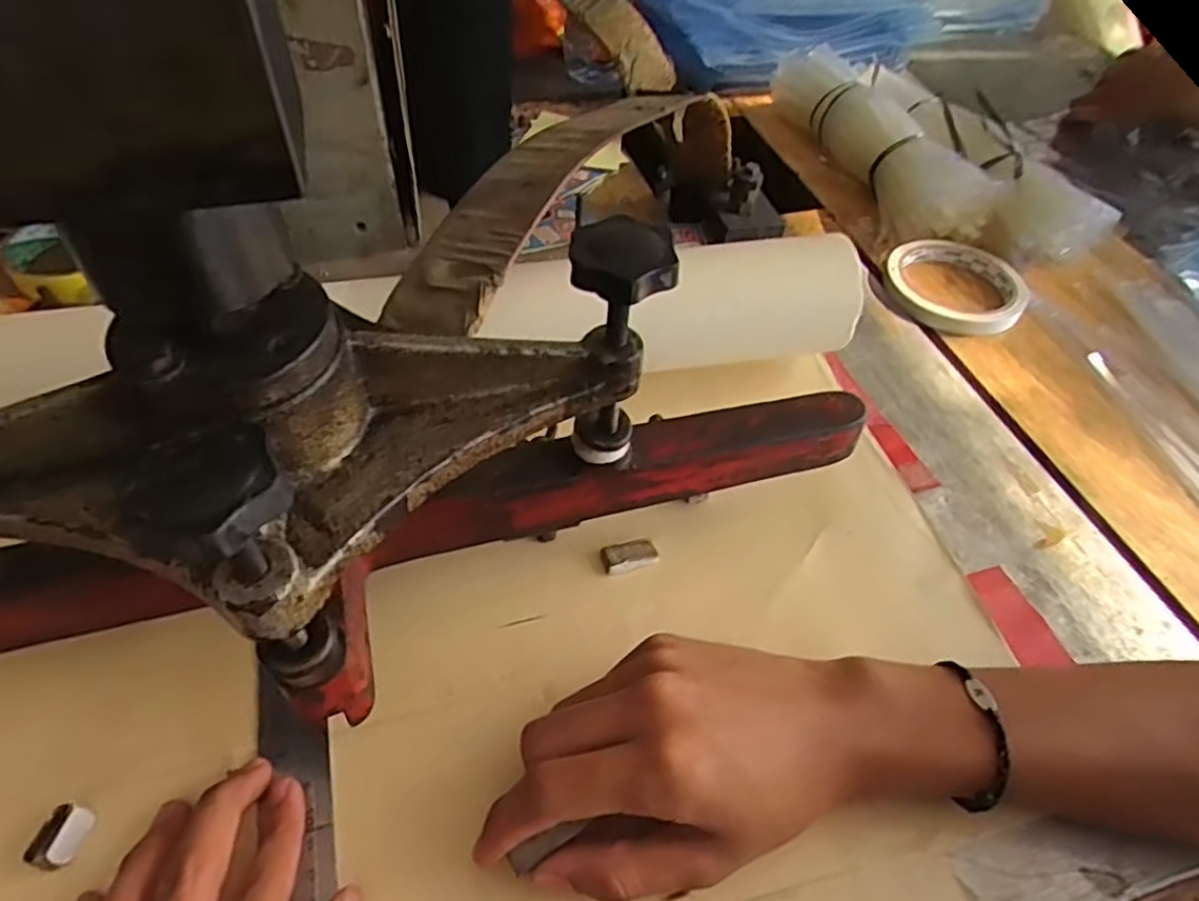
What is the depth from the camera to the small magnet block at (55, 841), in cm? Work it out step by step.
Edge pixels: (81, 805), (39, 869)
Actual size across the view ≈ 2.7 cm
Size in the image = √((81 - 39)² + (869 - 805)²) = 77 px
Focal length ≈ 700 px
Distance = focal length × actual size / size in the image = 700 × 2.7 / 77 = 24.5 cm
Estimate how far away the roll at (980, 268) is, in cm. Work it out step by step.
Edge pixels: (885, 263), (1029, 304)
Actual size across the view ≈ 10.6 cm
Size in the image = √((1029 - 885)² + (304 - 263)²) = 150 px
Distance = focal length × actual size / size in the image = 700 × 10.6 / 150 = 49.5 cm
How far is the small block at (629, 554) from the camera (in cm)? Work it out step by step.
Edge pixels: (601, 562), (657, 549)
Actual size across the view ≈ 2.8 cm
Size in the image = √((657 - 601)² + (562 - 549)²) = 57 px
Distance = focal length × actual size / size in the image = 700 × 2.8 / 57 = 34.4 cm
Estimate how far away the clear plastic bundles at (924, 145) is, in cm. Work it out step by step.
Edge pixels: (815, 47), (1059, 260)
Actual size across the view ≈ 27.5 cm
Size in the image = √((1059 - 815)² + (260 - 47)²) = 324 px
Distance = focal length × actual size / size in the image = 700 × 27.5 / 324 = 59.4 cm
